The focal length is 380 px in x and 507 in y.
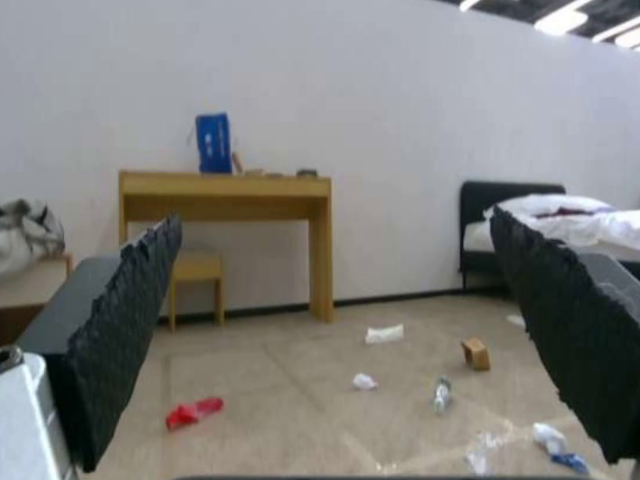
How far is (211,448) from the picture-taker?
1.190 m

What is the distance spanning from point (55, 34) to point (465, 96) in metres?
3.414

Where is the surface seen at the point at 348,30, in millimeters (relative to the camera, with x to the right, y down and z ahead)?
(248, -1349, 3242)

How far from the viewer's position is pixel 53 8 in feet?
8.039

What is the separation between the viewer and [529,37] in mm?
4019

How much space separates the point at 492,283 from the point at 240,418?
2.983 meters

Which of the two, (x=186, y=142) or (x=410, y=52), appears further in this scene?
(x=410, y=52)

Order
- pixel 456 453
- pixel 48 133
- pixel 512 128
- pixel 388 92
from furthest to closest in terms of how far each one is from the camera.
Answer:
pixel 512 128 > pixel 388 92 > pixel 48 133 > pixel 456 453

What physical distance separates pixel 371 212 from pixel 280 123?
0.965 meters

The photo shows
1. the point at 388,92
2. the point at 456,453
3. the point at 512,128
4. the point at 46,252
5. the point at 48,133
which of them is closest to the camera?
the point at 456,453

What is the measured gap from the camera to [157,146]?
8.810ft

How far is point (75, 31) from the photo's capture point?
8.186 ft

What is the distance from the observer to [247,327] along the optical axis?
2.601 metres

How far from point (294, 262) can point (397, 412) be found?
1772 mm

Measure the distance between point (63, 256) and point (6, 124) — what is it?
4.049 ft

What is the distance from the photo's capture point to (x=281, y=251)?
9.975 feet

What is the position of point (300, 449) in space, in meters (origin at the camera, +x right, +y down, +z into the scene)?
(-0.060, 0.483, 1.176)

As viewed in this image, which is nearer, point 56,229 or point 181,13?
point 56,229

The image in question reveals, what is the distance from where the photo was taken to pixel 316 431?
1277mm

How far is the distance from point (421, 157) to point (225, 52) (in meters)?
1.848

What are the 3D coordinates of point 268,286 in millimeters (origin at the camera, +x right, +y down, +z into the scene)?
(-404, 275, 2990)

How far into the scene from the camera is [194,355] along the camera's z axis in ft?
6.706
